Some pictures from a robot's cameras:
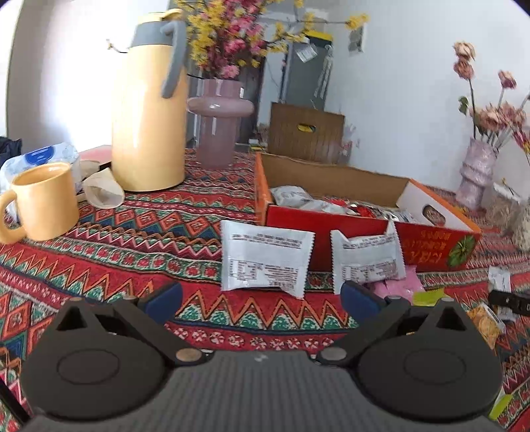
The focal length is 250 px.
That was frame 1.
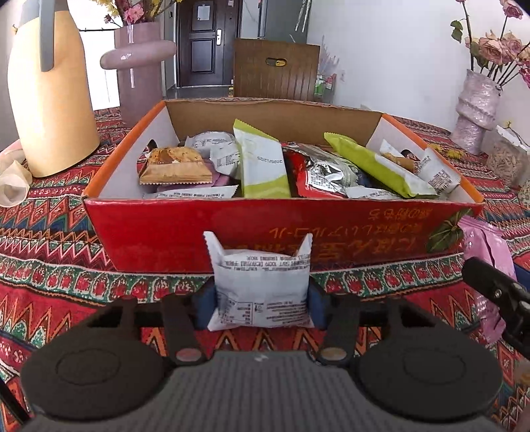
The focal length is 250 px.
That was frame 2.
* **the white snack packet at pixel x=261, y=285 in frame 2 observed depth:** 12 cm
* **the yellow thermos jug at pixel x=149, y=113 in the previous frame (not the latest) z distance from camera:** 32 cm
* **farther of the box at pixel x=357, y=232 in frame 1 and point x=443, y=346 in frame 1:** The box at pixel x=357, y=232 in frame 1
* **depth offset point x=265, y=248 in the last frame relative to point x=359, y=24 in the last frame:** -103 cm
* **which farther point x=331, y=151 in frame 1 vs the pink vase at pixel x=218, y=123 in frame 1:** Point x=331, y=151 in frame 1
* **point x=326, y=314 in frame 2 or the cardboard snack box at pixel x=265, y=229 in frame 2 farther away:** The cardboard snack box at pixel x=265, y=229 in frame 2
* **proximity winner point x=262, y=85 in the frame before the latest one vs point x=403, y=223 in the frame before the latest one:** Point x=403, y=223 in the frame before the latest one
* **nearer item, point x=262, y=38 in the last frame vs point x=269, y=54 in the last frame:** Point x=269, y=54 in the last frame
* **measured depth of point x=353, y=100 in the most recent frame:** 148 cm
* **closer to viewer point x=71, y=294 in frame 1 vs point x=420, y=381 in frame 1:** Point x=420, y=381 in frame 1
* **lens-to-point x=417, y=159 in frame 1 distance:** 114 cm
